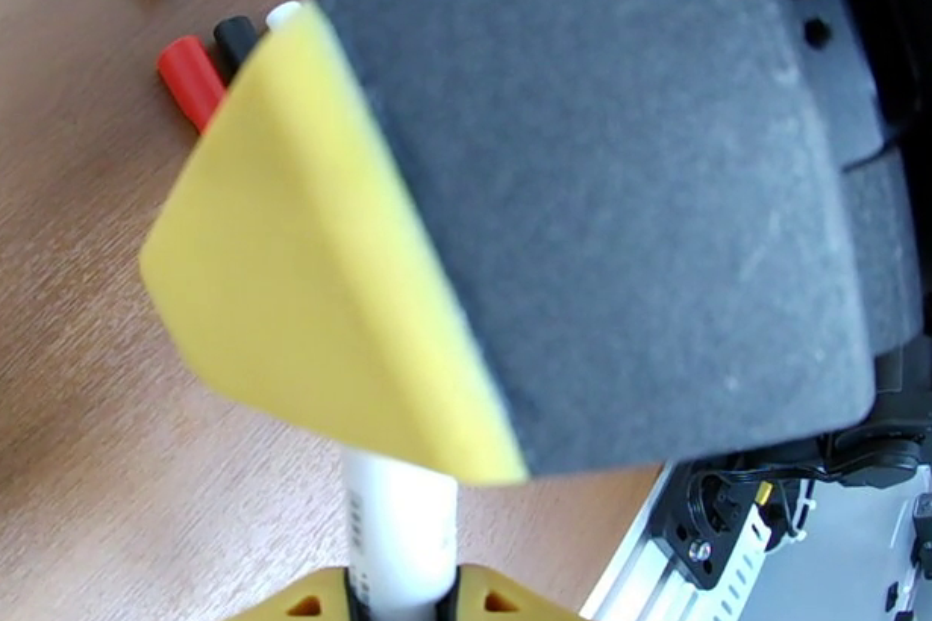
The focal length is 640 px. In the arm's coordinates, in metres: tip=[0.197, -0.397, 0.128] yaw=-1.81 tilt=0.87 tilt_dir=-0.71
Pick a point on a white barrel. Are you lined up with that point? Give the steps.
White barrel: at (399, 523)
Spot straight below the gripper: (242, 514)
Gap right in the picture: about -0.014 m (measured in the arm's xy plane; from this camera angle, the point appears right of the landing spot)
Gap up in the picture: about 0.013 m
Picture right, in the arm's axes = (cos(yaw), sin(yaw)) = (cos(-1.81), sin(-1.81)) = (-0.237, -0.972)
Picture up, in the arm's axes = (-sin(yaw), cos(yaw)) = (0.972, -0.237)
Move = gap right * picture right + gap up * picture up = -0.014 * (-0.237, -0.972) + 0.013 * (0.972, -0.237) = (0.016, 0.011) m
Target = tip + move = (0.197, -0.397) + (0.016, 0.011) = (0.213, -0.386) m
Length of the move = sqrt(0.016^2 + 0.011^2) = 0.019 m
Lined up (within 0.02 m)? 0.019 < 0.02, so yes
